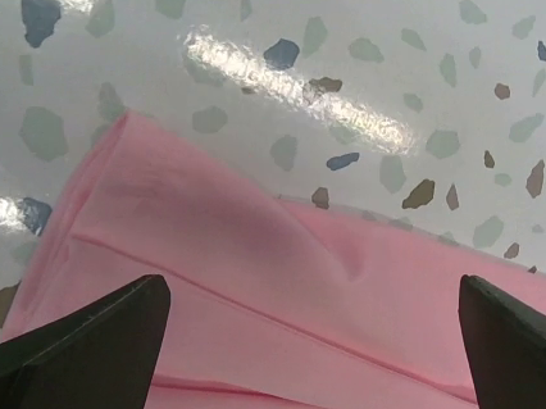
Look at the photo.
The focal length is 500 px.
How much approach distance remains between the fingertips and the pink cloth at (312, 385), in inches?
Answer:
0.5
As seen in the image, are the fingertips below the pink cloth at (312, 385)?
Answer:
no
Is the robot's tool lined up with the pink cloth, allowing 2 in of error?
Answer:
no
